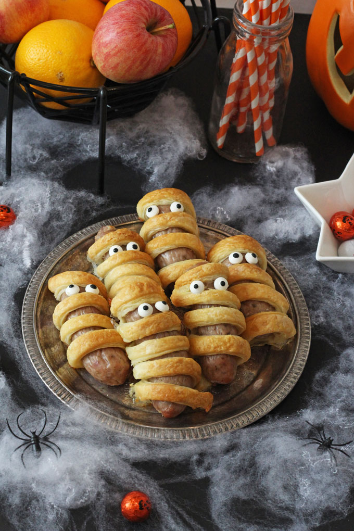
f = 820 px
[request] Estimate how far from the lens the spot at (267, 15) is. Use m.
[reply] 0.904 metres.
[request] Estimate how far from the lens the black spider at (35, 439) is. Use m.
[reply] 0.757 metres.
[request] Estimate how far from the lens the sausage at (175, 379) is. Use m.
[reply] 0.755 metres.
